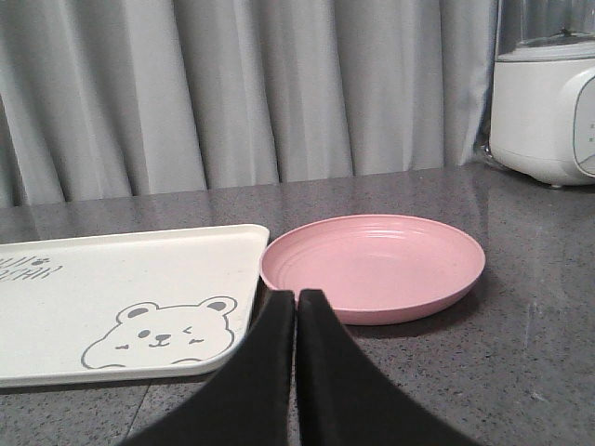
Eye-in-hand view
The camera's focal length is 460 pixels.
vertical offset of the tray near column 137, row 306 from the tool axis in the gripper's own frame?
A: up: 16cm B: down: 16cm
B

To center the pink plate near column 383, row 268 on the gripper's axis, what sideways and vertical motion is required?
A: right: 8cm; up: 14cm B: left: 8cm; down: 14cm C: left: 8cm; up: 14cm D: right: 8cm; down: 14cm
D

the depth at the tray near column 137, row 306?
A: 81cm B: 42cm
B

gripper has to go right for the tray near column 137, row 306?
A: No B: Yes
A

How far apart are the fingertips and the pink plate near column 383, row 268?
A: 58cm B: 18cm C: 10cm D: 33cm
D

